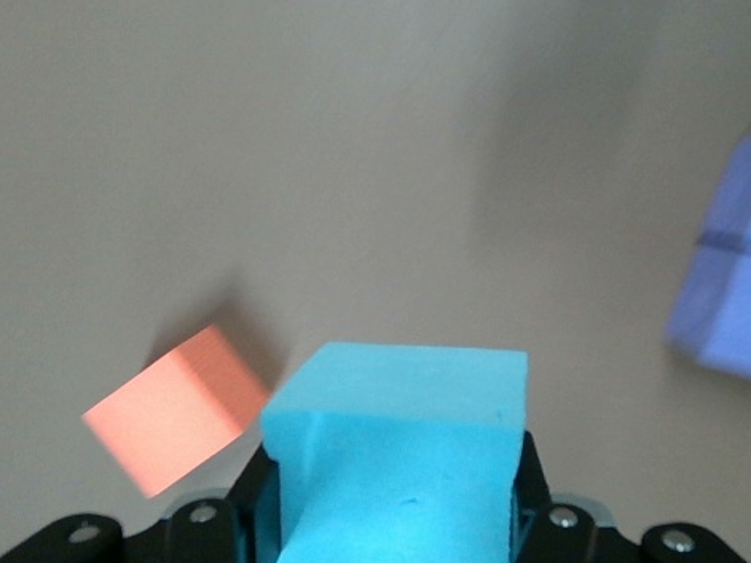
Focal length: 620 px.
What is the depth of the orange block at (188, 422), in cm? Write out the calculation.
Actual size ≈ 6.0 cm
Endpoints: (148, 367), (212, 456)
Size in pixels = √((212 − 148)² + (456 − 367)²) = 110 px
Depth = focal length × actual size ÷ size in pixels = 620 × 6.0 ÷ 110 = 33.8 cm
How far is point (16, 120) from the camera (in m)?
0.377
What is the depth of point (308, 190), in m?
0.377
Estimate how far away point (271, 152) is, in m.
0.375
